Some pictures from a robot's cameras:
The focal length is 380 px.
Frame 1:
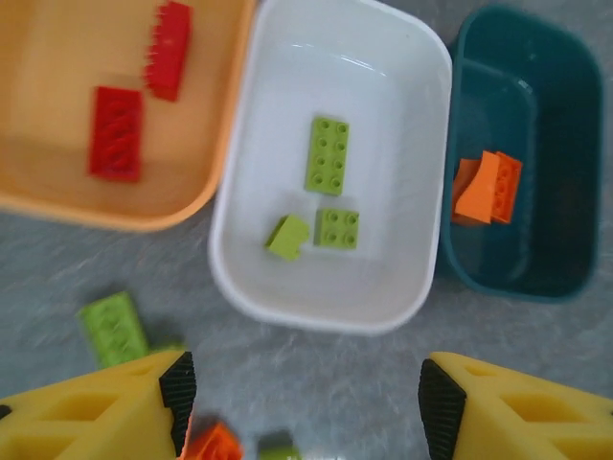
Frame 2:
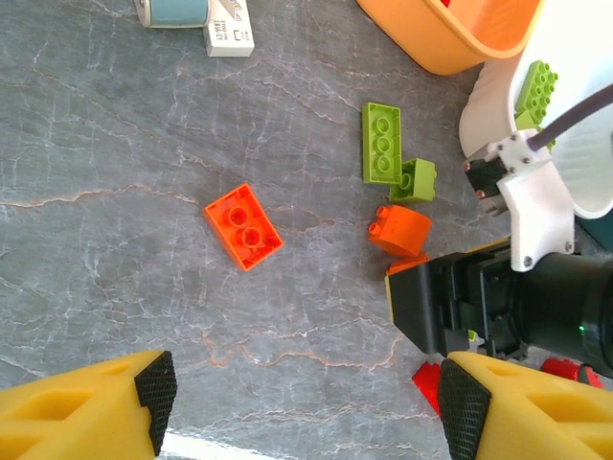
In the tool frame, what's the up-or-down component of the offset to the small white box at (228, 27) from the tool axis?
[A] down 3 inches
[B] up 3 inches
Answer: [B] up 3 inches
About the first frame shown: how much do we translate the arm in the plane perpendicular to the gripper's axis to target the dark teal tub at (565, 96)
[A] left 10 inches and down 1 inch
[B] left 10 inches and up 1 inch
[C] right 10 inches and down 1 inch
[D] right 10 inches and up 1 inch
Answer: [D] right 10 inches and up 1 inch
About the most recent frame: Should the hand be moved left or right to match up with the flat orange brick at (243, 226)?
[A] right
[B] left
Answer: [B] left
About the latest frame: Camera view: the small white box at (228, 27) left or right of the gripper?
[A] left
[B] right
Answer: [A] left
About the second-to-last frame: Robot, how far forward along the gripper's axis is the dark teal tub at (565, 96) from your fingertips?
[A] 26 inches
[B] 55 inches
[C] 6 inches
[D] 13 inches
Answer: [D] 13 inches
